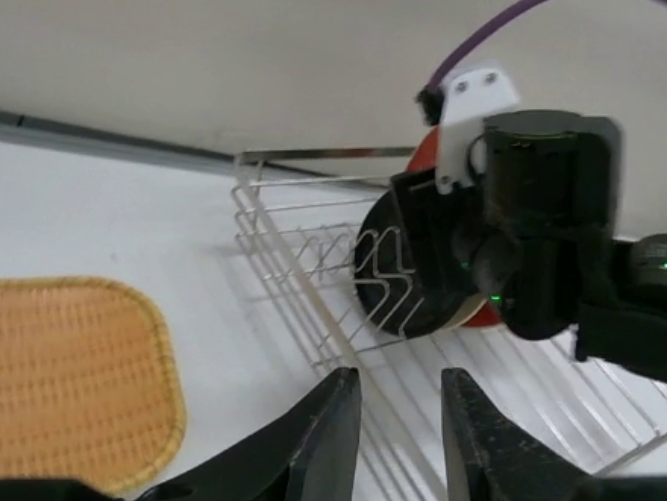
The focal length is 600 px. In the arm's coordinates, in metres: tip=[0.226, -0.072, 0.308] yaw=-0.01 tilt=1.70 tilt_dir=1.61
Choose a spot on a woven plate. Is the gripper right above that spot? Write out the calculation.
Woven plate: pixel (55, 375)
Going straight down, the gripper lands: below the image
Offset right in the image ≈ -0.170 m
Offset up in the image ≈ 0.182 m
Image right, in the arm's axes = (cos(yaw), sin(yaw)) = (cos(-0.01), sin(-0.01)) = (1.000, -0.010)
Image up, in the arm's axes = (-sin(yaw), cos(yaw)) = (0.010, 1.000)
Move = offset right × image right + offset up × image up = -0.170 × (1.000, -0.010) + 0.182 × (0.010, 1.000) = (-0.168, 0.184) m
New position = tip + move = (0.226, -0.072) + (-0.168, 0.184) = (0.058, 0.112) m
Length of the move = √((-0.168)² + 0.184²) = 0.249 m
Lined up (within 0.02 m)? 0.249 ≥ 0.02, so no
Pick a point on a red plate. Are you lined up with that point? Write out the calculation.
Red plate: pixel (475, 322)
Going straight down, the gripper lands: below the image
Offset right in the image ≈ 0.153 m
Offset up in the image ≈ 0.315 m
Image right, in the arm's axes = (cos(yaw), sin(yaw)) = (cos(-0.01), sin(-0.01)) = (1.000, -0.010)
Image up, in the arm's axes = (-sin(yaw), cos(yaw)) = (0.010, 1.000)
Move = offset right × image right + offset up × image up = 0.153 × (1.000, -0.010) + 0.315 × (0.010, 1.000) = (0.156, 0.313) m
New position = tip + move = (0.226, -0.072) + (0.156, 0.313) = (0.382, 0.241) m
Length of the move = √(0.156² + 0.313²) = 0.350 m
Lined up (within 0.02 m)? 0.350 ≥ 0.02, so no
